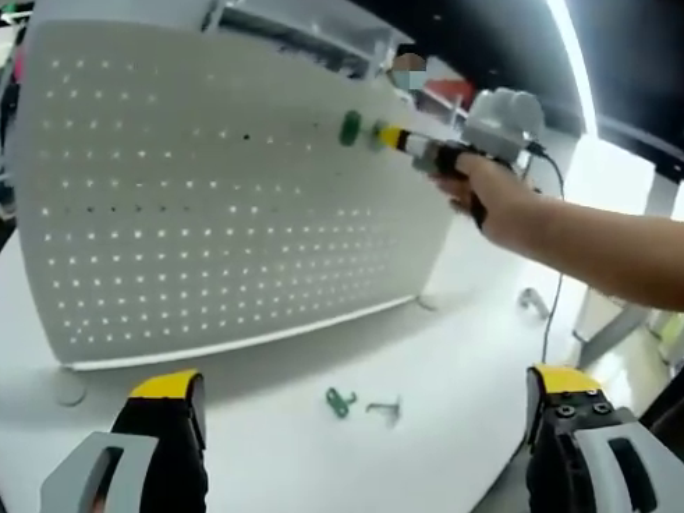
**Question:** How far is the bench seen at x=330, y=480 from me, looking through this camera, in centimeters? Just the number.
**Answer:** 24.8

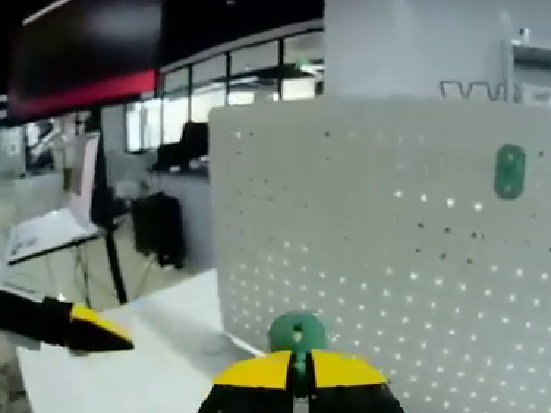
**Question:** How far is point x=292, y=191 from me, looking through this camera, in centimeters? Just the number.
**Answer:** 35.0

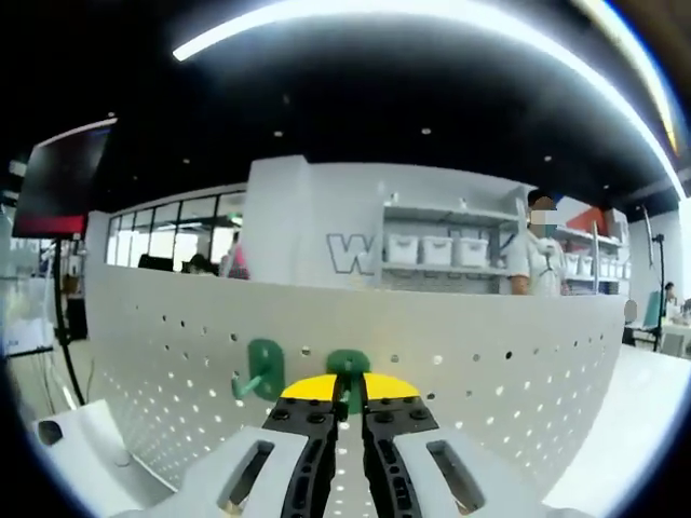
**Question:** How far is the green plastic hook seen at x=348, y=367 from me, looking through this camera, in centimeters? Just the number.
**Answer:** 12.1

